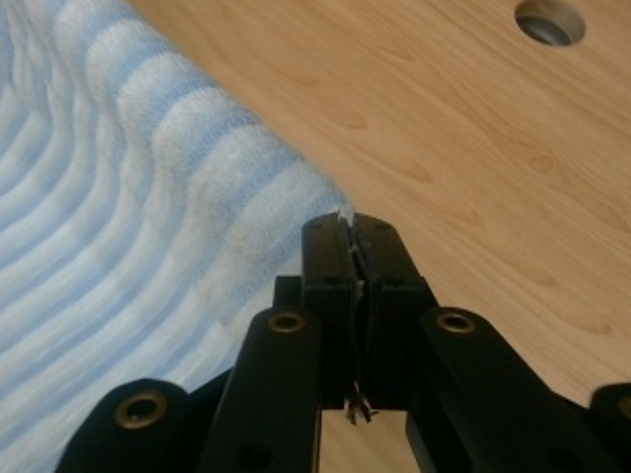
Operator: Quick one: the point at x=543, y=132 or the point at x=461, y=291, which is farther out from the camera?
Robot: point at x=543, y=132
Operator: Quick one: the point at x=441, y=213 or the point at x=423, y=56, which is farther out from the camera?
Robot: point at x=423, y=56
Operator: Quick one: the point at x=121, y=433 or the towel at x=72, y=193, which is farther out from the camera?
Robot: towel at x=72, y=193
Operator: Quick one: the point at x=130, y=283 or the point at x=515, y=19, which is farther out from the camera?
Robot: point at x=515, y=19
Operator: I'd like to know the distance between the point at x=461, y=291 and the towel at x=72, y=193. (Unit: centimetres)
Robot: 20.6
